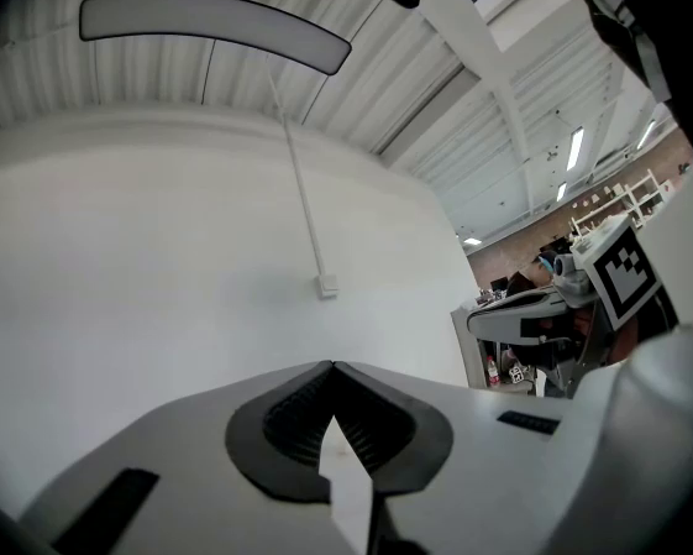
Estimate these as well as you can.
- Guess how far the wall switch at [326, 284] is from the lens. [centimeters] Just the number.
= 70.0
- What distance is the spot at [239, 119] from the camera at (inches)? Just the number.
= 31.7
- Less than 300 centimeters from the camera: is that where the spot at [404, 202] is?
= Yes.
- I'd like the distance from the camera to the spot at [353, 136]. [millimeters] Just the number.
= 1393
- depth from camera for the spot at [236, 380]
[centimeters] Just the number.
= 45.2
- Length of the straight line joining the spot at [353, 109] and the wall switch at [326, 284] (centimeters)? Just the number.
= 141.0
